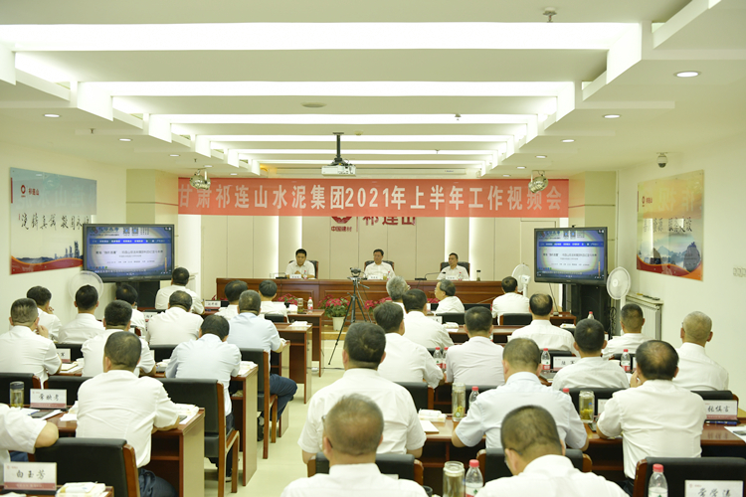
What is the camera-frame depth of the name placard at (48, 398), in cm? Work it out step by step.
Edge pixels: (29, 398), (66, 399)
True size parallel to the image plane ≈ 20.5 cm
Size in the image = √((66 − 29)² + (399 − 398)²) = 37 px
Focal length ≈ 790 px
Distance = focal length × true size ÷ size in the image = 790 × 20.5 ÷ 37 = 437.7 cm
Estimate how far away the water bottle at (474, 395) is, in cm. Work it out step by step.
Edge pixels: (476, 385), (470, 408)
True size parallel to the image plane ≈ 12.7 cm
Size in the image = √((476 − 470)² + (408 − 385)²) = 24 px
Distance = focal length × true size ÷ size in the image = 790 × 12.7 ÷ 24 = 418.0 cm
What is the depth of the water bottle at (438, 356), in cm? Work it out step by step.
Edge pixels: (438, 346), (438, 367)
True size parallel to the image plane ≈ 14.6 cm
Size in the image = 367 − 346 = 21 px
Distance = focal length × true size ÷ size in the image = 790 × 14.6 ÷ 21 = 549.2 cm
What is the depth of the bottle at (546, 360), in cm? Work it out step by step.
Edge pixels: (545, 347), (546, 370)
True size parallel to the image plane ≈ 16.0 cm
Size in the image = √((546 − 545)² + (370 − 347)²) = 23 px
Distance = focal length × true size ÷ size in the image = 790 × 16.0 ÷ 23 = 549.6 cm
